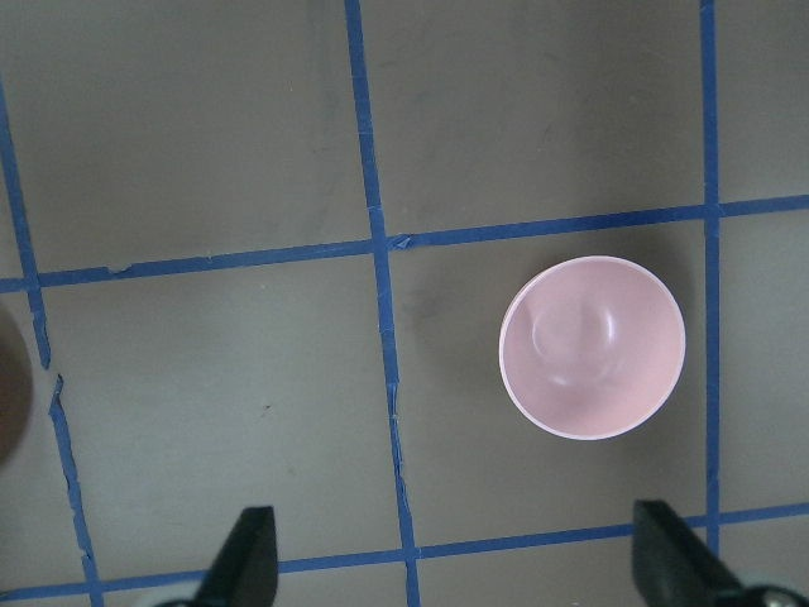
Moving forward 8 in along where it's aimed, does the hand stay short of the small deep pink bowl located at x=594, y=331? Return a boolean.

true

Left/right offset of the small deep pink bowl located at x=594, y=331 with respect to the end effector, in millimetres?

Looks like 121 mm to the right.

